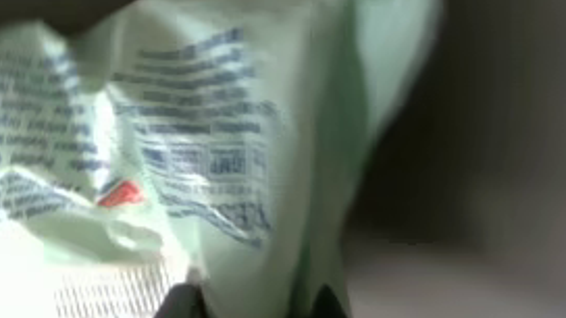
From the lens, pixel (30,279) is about 0.12 m away.
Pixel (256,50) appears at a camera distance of 0.09 m.
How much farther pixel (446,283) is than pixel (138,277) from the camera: 0.03 m.
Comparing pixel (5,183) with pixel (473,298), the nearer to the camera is pixel (5,183).
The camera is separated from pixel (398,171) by 0.13 m.
